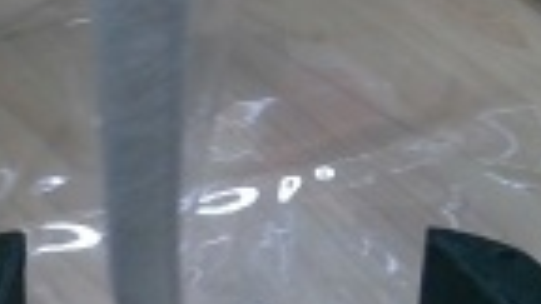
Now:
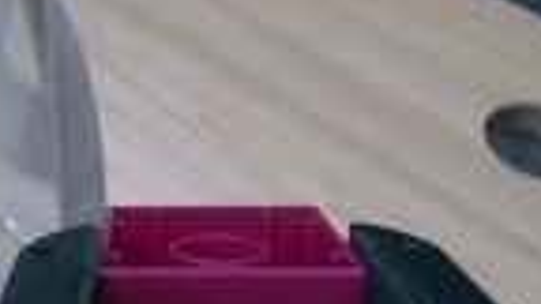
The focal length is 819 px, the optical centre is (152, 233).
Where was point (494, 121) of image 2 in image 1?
out of view
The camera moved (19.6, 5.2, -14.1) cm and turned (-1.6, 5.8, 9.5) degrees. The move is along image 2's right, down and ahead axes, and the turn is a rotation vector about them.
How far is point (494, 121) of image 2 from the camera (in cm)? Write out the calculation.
Same point in image 1: out of view, so can't triangulate
Estimated depth ≈ 38.9 cm
